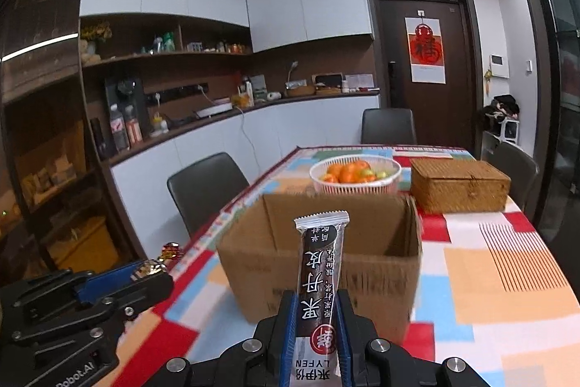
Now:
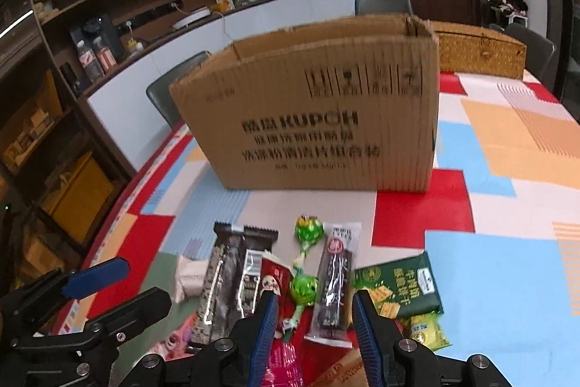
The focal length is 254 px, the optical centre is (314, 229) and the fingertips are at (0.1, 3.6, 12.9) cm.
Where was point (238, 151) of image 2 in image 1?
[265, 303]
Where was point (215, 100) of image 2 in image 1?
[254, 271]
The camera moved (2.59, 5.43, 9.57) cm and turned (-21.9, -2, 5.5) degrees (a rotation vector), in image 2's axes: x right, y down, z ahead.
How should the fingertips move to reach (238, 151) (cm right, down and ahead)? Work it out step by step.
Same point in image 1: (265, 303)
Lens distortion: too large to triangulate
Depth by eye ≈ 23.4 cm
Right of the camera ≈ -7.5 cm
Down from the camera ≈ -7.6 cm
From the fingertips = (right, down, depth) - fingertips = (-7.5, -7.6, 23.4) - (0.1, 3.6, 12.9) = (-7.6, -11.2, 10.5) cm
Between the fingers? no
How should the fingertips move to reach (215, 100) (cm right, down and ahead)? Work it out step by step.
Same point in image 1: (254, 271)
Lens distortion: too large to triangulate
Depth by eye ≈ 18.5 cm
Right of the camera ≈ -8.5 cm
Down from the camera ≈ -11.0 cm
From the fingertips = (right, down, depth) - fingertips = (-8.5, -11.0, 18.5) - (0.1, 3.6, 12.9) = (-8.6, -14.6, 5.6) cm
Between the fingers? no
